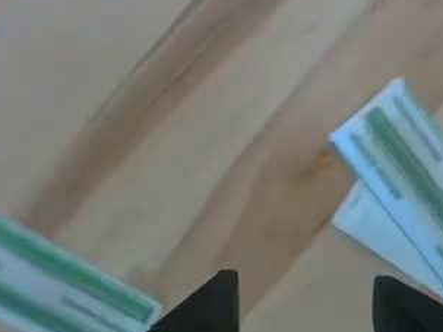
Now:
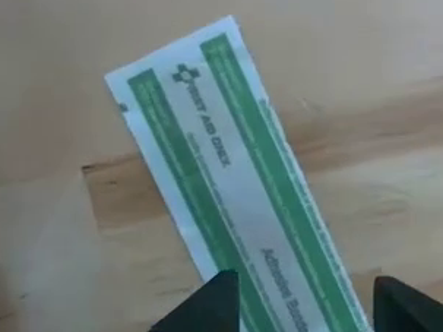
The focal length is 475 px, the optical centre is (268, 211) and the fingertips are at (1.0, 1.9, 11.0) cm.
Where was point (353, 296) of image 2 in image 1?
[133, 291]
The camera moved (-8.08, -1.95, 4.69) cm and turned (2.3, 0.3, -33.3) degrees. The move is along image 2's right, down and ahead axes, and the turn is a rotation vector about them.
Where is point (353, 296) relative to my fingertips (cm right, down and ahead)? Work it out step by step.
Same point in image 1: (133, 291)
Lens distortion: small
With the camera's turn undone = (133, 291) rotated by (-2.3, -0.3, 33.3) degrees = (103, 221)
Parallax in x = 103 - 353 = -250 px
Pixels from centre = 103 - 268 = -165 px
Depth = (focal length * move right - pixels from centre * move ahead) / parallax = (475 * (-8.08) - (-165) * 4.69) / (-250) = (-3838 - (-773.85)) / (-250) = -3064.15 / (-250) = 12.3 cm
Right of the camera = (x - centre x) * depth / focal length = (353 - 268) * 12.3 / 475 = 2.2 cm
Down from the camera = (y - centre y) * depth / focal length = (296 - 211) * 12.3 / 475 = 2.2 cm
From the fingertips = (right, down, depth) - fingertips = (2.2, 2.2, 12.3) - (1.0, 1.9, 11.0) = (1.2, 0.3, 1.3) cm
Between the fingers? maybe
